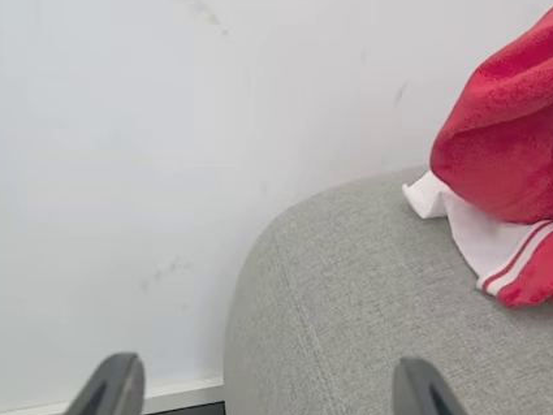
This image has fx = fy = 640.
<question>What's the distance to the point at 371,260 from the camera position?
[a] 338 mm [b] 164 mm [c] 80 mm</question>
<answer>[a]</answer>
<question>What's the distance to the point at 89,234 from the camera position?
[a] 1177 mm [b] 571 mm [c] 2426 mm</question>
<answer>[b]</answer>
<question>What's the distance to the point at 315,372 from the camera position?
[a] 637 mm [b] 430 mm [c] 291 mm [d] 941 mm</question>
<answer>[c]</answer>
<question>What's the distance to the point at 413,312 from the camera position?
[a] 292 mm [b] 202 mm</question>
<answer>[a]</answer>
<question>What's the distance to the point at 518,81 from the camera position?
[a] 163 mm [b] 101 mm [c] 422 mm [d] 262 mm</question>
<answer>[d]</answer>
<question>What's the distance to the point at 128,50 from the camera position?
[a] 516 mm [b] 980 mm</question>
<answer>[a]</answer>
